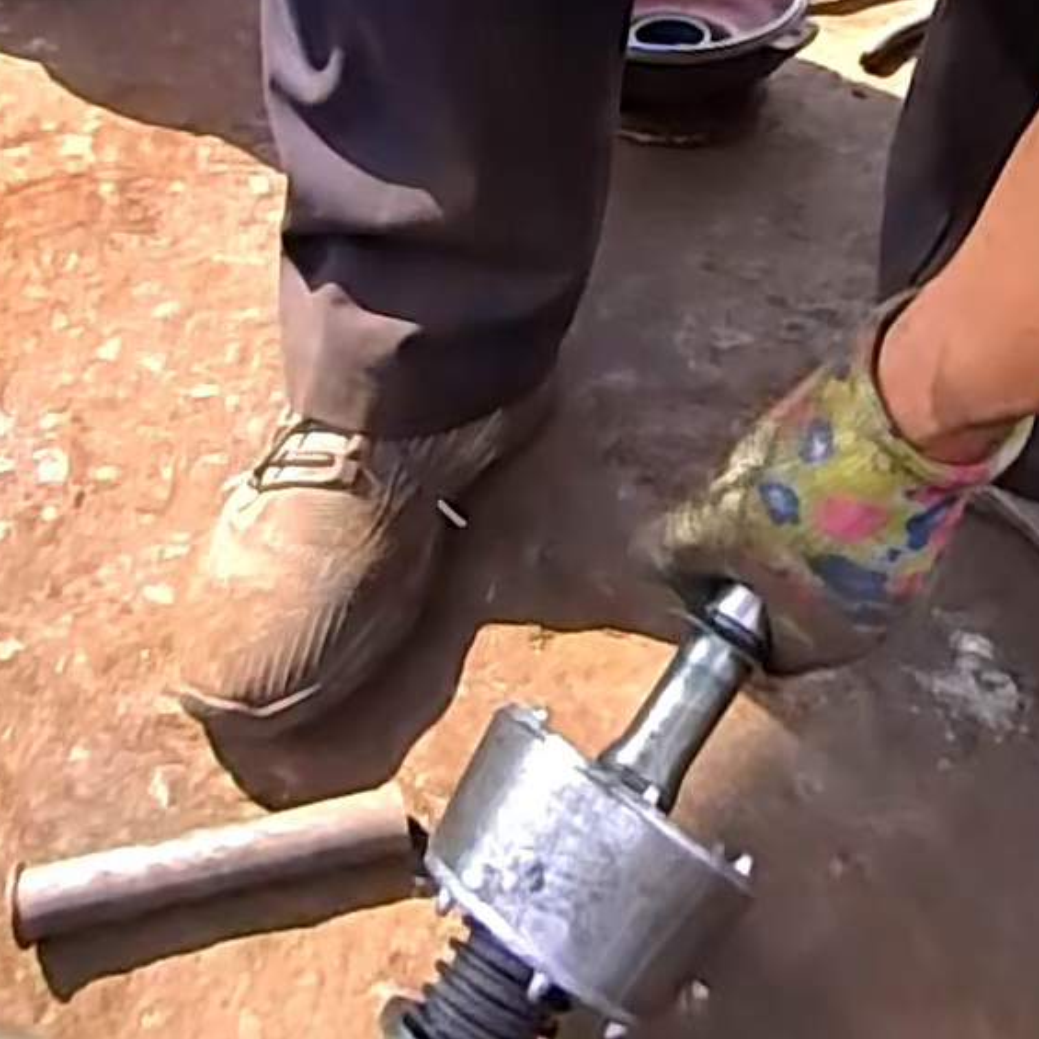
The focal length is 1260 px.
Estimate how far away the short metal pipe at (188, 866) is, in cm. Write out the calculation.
Opposite edges: (7, 911), (414, 818)
Actual span: about 16.1 cm
Apparent span = sqrt((414 - 7)^2 + (911 - 818)^2) = 417 px
Depth = focal length * actual span / apparent span = 1260 * 16.1 / 417 = 48.6 cm
